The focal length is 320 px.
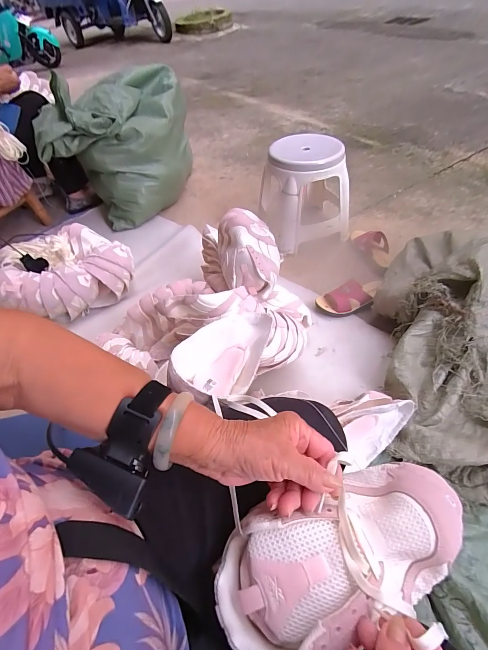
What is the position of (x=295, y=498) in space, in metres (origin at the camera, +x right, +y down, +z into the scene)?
(0.045, 0.150, 0.275)

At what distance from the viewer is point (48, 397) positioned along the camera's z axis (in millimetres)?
254

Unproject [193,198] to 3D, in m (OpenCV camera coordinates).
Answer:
(-0.242, -0.603, 1.510)

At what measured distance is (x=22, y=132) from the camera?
125.1 cm

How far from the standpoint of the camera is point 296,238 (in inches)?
43.52

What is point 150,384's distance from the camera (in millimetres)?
280

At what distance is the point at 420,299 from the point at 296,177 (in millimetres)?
522

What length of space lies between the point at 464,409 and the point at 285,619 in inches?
25.40

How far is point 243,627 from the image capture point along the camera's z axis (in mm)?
265

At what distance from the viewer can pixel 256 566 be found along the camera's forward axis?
267 mm

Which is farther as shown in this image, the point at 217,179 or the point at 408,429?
the point at 217,179

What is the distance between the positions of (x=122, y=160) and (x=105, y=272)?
1.609 ft

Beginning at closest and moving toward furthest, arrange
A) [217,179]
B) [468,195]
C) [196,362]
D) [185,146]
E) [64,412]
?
1. [64,412]
2. [196,362]
3. [468,195]
4. [185,146]
5. [217,179]

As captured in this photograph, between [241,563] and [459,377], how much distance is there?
63.8cm

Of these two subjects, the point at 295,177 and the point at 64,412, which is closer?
the point at 64,412

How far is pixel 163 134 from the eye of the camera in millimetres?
1153

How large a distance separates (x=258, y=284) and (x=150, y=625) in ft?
2.057

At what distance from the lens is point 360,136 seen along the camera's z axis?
1.771 meters

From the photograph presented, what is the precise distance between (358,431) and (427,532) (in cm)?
39.8

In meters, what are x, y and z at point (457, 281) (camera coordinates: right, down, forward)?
(0.481, -0.098, 0.720)

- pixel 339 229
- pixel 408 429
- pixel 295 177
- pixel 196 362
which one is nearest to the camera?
pixel 196 362

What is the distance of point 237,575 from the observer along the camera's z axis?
286 millimetres

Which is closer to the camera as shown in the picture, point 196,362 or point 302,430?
point 302,430
